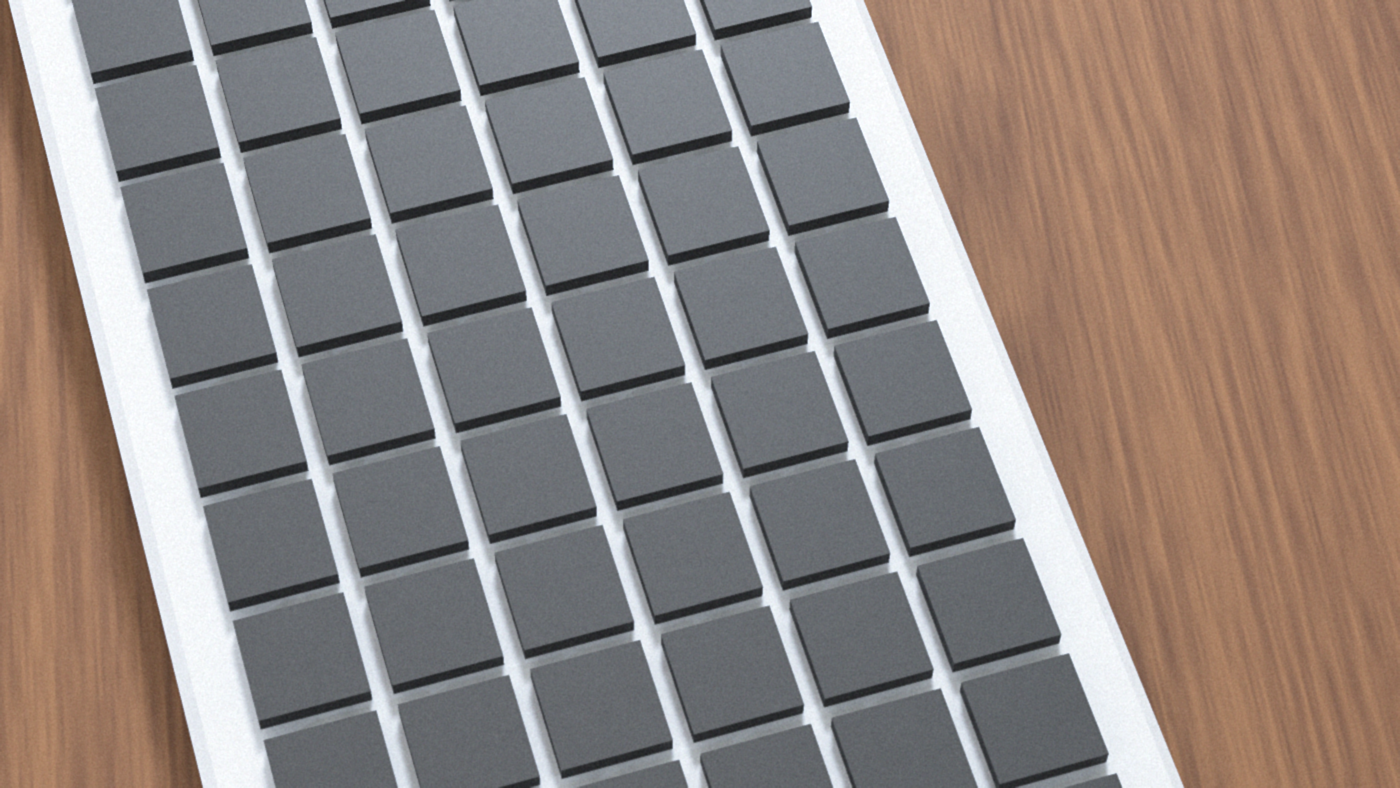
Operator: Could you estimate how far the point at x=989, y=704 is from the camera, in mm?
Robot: Around 458 mm.
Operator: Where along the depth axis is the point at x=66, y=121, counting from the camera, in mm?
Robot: I'd say 508 mm.
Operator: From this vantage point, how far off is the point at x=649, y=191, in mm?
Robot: Estimated at 500 mm.
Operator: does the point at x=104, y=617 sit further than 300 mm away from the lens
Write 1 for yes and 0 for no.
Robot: 1
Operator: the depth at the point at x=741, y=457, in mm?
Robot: It's roughly 477 mm from the lens.
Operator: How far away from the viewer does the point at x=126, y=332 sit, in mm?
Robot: Roughly 489 mm.
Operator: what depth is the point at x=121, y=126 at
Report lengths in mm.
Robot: I'd estimate 504 mm.
